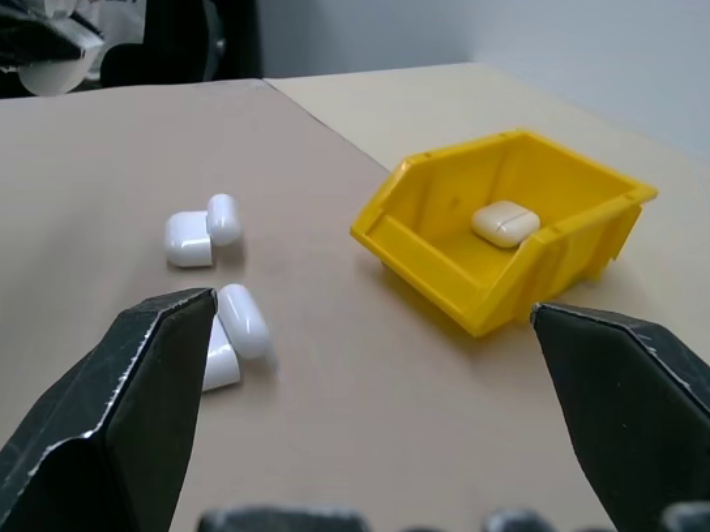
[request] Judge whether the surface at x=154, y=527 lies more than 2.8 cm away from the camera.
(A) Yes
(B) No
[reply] A
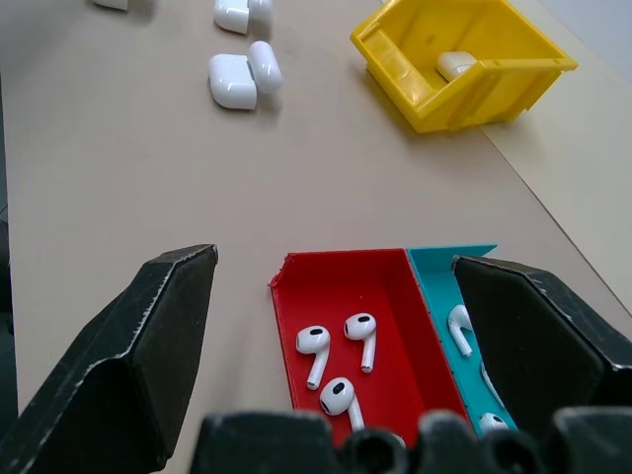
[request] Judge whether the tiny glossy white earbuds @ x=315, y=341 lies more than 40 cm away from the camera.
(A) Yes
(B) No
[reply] B
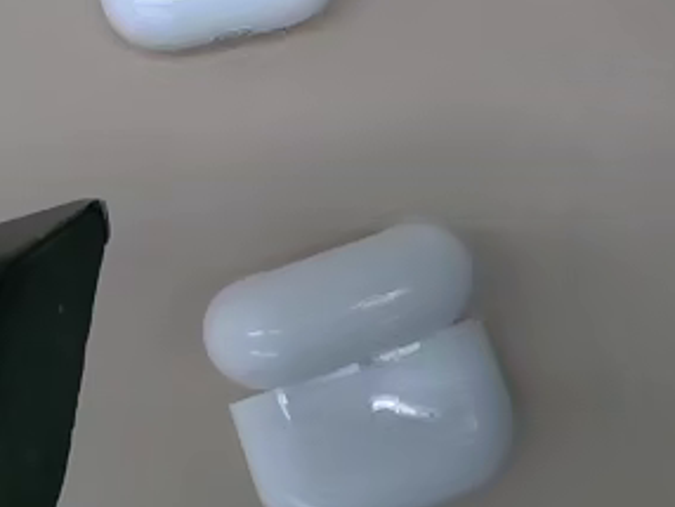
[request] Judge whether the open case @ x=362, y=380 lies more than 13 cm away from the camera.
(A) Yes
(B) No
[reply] A
